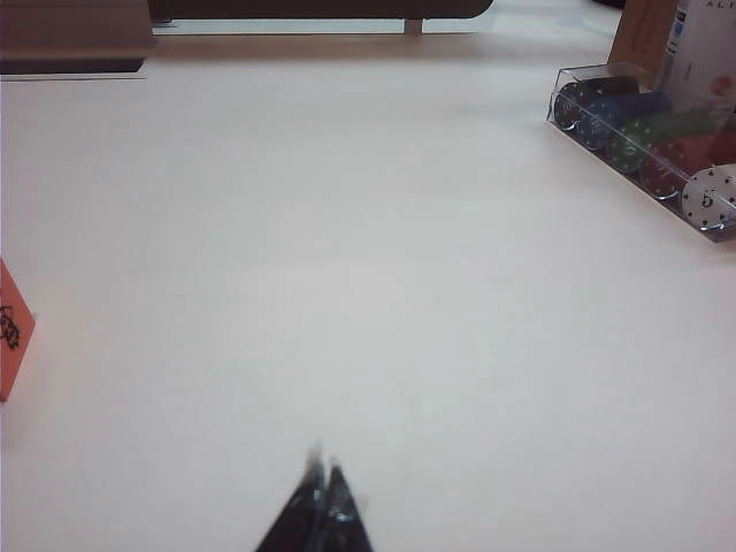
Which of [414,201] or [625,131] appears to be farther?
[625,131]

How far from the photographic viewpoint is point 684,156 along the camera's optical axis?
372mm

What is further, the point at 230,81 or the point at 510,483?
the point at 230,81

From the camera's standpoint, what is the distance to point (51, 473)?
0.21 meters

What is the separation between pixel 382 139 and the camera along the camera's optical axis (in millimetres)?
458

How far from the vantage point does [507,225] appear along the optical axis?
0.36 m

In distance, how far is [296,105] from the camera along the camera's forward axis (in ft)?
1.67

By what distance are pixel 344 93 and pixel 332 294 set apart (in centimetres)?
31.0

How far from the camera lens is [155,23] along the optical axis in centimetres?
67.7

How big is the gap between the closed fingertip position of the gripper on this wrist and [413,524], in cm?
12.1

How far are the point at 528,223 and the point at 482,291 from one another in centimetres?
8.4

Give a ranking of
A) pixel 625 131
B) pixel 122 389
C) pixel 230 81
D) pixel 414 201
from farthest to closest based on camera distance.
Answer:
pixel 230 81 > pixel 625 131 > pixel 414 201 > pixel 122 389

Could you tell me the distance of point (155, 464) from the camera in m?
0.21

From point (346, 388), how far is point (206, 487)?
73 millimetres

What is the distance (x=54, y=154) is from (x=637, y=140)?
0.46 metres

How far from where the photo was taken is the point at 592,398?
0.25 metres

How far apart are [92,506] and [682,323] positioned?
299mm

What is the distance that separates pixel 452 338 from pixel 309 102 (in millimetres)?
332

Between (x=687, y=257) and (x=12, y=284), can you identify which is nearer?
(x=12, y=284)

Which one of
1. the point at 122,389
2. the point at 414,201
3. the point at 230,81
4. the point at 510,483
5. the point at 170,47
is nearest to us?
the point at 510,483

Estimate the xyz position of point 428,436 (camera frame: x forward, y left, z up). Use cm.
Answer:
(22.9, -2.4, -7.1)

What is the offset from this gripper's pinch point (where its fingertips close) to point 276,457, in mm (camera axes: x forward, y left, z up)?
(124, 32, -39)

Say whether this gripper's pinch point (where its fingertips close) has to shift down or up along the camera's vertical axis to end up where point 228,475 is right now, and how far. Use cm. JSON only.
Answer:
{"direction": "down", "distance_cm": 4.4}

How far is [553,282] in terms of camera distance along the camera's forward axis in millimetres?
315

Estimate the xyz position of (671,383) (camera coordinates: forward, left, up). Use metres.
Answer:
(0.257, -0.145, -0.053)

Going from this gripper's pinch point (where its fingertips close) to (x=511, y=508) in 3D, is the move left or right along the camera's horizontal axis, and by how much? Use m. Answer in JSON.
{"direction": "right", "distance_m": 0.062}

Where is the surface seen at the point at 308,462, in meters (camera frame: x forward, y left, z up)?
(0.217, 0.027, -0.078)
